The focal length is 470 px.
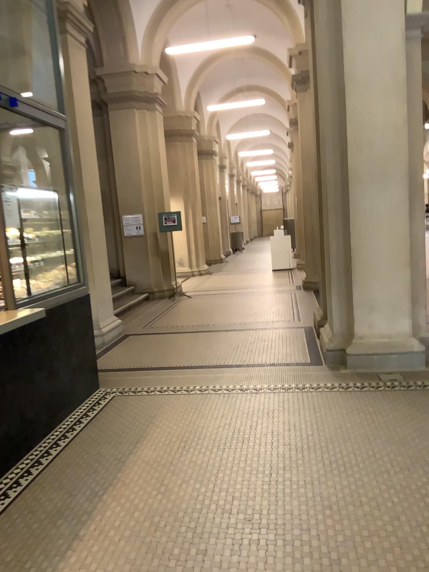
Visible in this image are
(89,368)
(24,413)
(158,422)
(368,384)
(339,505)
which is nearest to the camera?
(339,505)

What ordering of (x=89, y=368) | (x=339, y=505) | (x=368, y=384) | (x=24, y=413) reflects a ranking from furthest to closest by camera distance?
(x=89, y=368) → (x=368, y=384) → (x=24, y=413) → (x=339, y=505)

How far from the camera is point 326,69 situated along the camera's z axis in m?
4.51

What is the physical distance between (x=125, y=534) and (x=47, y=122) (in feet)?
10.3

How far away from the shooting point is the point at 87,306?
447cm

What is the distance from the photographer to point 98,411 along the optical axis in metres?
3.94

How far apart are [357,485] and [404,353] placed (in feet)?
7.29

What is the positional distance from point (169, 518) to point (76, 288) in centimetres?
241

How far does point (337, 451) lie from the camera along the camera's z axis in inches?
117

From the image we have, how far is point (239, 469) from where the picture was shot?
2840 millimetres

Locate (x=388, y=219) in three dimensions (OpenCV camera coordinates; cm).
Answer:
(161, -61, 441)

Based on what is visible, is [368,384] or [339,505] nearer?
[339,505]

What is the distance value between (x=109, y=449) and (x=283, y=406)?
1370mm

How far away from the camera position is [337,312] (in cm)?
465

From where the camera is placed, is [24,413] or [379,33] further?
[379,33]

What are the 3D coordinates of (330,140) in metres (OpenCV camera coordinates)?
(1.09, -1.36, 4.50)

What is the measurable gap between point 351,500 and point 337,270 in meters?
2.52

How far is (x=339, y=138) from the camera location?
175 inches

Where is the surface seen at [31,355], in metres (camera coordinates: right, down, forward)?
(-1.31, 0.51, 3.38)

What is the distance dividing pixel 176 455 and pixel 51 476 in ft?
2.55

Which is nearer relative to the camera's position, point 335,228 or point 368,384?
point 368,384

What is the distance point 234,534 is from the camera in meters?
2.25

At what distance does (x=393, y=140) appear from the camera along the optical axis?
170 inches
